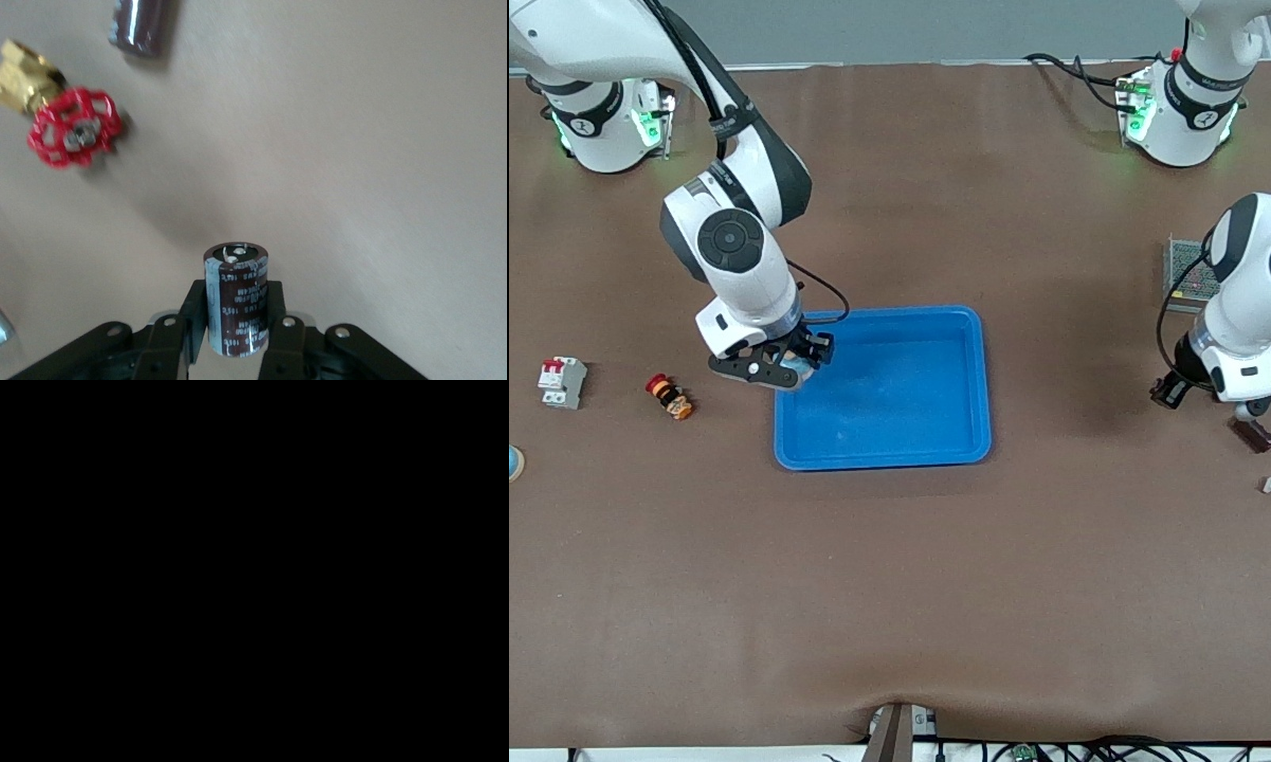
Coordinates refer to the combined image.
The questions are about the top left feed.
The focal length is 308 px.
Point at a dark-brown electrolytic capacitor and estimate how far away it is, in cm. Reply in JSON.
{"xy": [236, 297], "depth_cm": 13.3}
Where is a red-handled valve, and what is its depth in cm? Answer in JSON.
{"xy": [75, 127], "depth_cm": 16.2}
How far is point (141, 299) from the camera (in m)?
0.222
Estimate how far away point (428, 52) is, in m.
0.198
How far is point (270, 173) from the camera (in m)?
0.209
